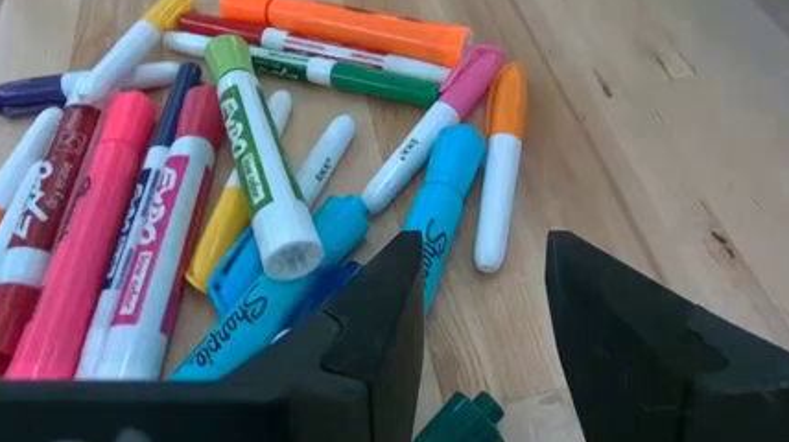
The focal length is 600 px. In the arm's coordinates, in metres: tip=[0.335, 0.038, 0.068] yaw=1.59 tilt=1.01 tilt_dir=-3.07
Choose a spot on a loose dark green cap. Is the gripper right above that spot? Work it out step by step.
Loose dark green cap: pixel (463, 431)
Where the gripper would land: (489, 386)
Gap right in the image ≈ -0.008 m
Gap up in the image ≈ -0.016 m
Image right, in the arm's axes = (cos(yaw), sin(yaw)) = (cos(1.59), sin(1.59)) = (-0.019, 1.000)
Image up, in the arm's axes = (-sin(yaw), cos(yaw)) = (-1.000, -0.019)
Move = gap right · image right + gap up · image up = -0.008 · (-0.019, 1.000) + (-0.016) · (-1.000, -0.019) = (0.016, -0.008) m
New position = tip + move = (0.335, 0.038) + (0.016, -0.008) = (0.351, 0.030) m
Distance to move = √(0.016² + (-0.008)²) = 0.018 m
Lined up (within 0.02 m)? 0.018 < 0.02, so yes
